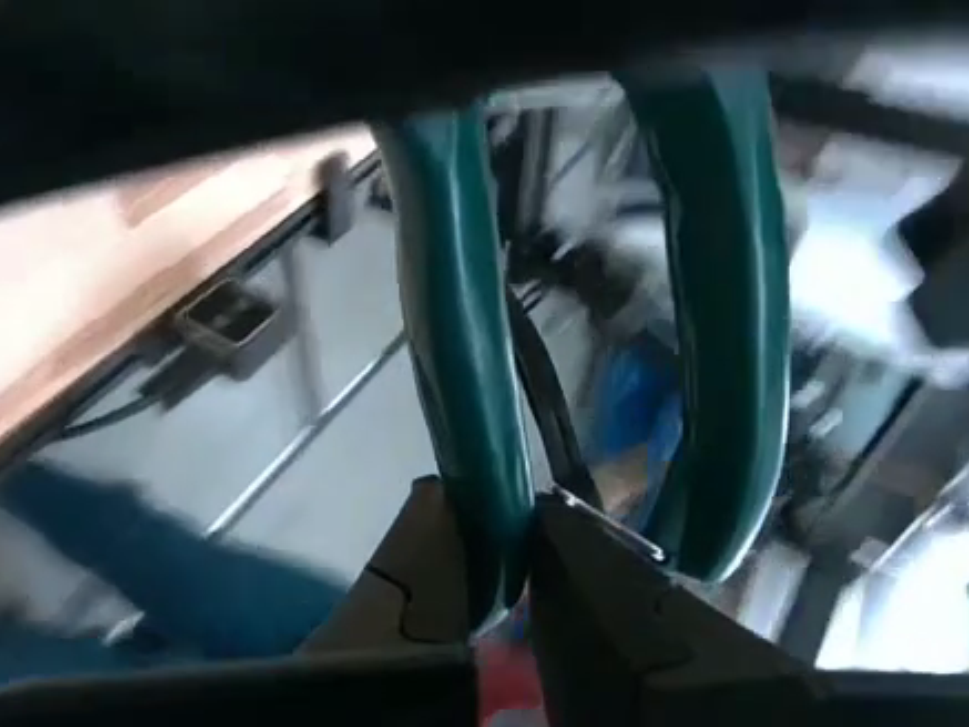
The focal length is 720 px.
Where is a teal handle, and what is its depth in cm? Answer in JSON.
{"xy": [701, 111], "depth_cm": 8.0}
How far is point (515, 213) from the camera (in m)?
0.770
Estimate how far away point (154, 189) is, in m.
0.349
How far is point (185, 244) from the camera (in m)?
0.383
